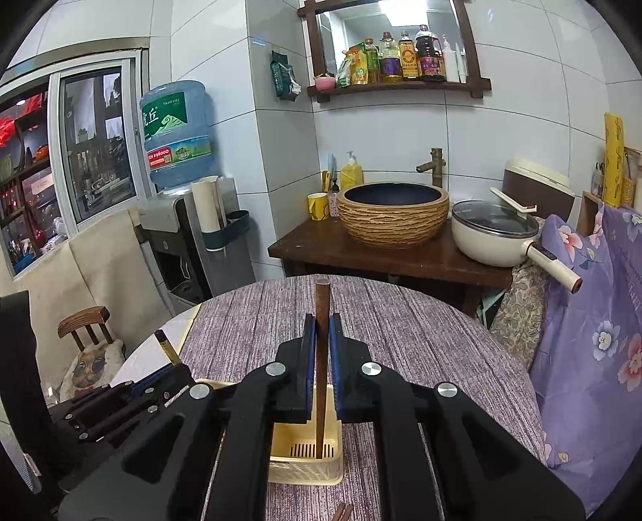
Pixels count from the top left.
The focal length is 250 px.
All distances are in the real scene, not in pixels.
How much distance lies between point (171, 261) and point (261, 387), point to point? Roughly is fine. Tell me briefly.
That's roughly 101 cm.

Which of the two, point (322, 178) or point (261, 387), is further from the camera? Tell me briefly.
Point (322, 178) is the farther one.

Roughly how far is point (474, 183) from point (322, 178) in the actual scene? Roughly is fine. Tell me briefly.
They're about 67 cm apart.

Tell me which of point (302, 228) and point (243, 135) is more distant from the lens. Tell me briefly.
Point (302, 228).

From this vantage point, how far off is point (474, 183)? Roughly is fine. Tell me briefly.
I'd estimate 85 cm.

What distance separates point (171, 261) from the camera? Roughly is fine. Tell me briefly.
About 88 cm from the camera.

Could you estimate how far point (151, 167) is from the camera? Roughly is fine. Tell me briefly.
68 cm or so.

